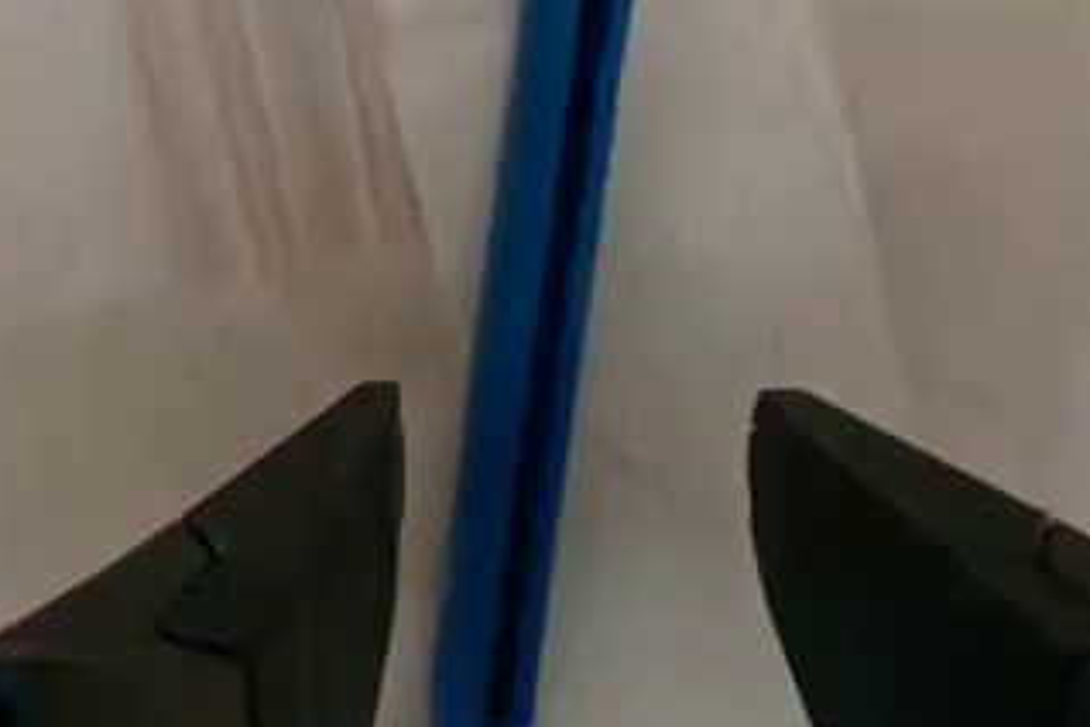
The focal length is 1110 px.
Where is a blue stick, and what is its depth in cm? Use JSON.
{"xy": [529, 354], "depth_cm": 12.0}
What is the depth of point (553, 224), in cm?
11.9
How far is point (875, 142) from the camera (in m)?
0.12
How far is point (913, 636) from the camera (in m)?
0.07
